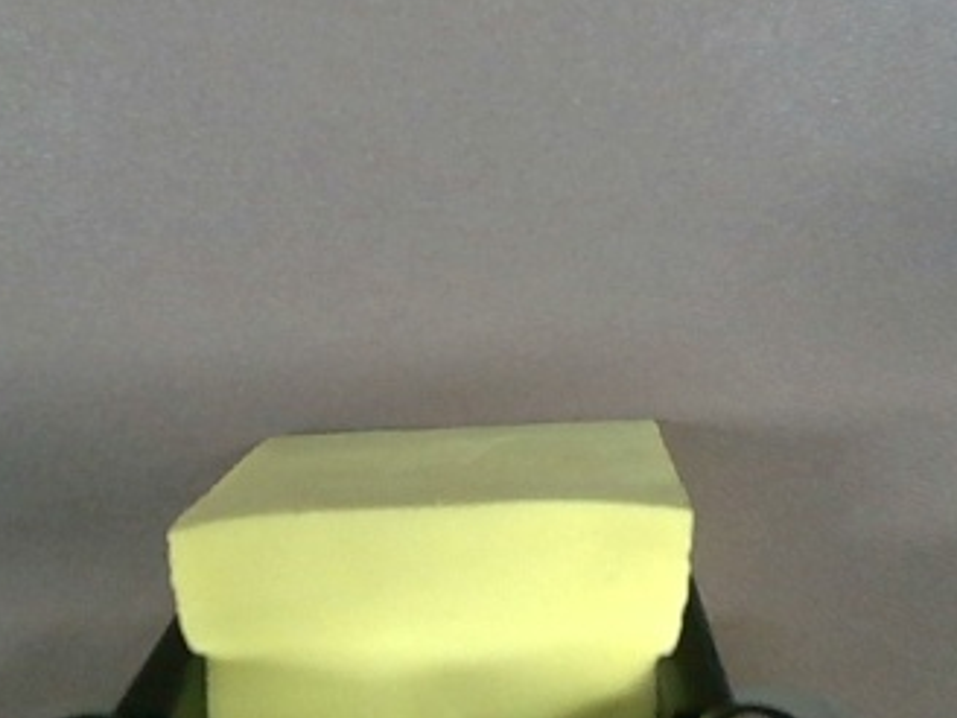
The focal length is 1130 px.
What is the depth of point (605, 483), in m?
0.141
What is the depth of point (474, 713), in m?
0.130
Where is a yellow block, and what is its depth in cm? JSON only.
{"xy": [433, 620], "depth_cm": 13.0}
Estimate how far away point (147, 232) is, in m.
0.192
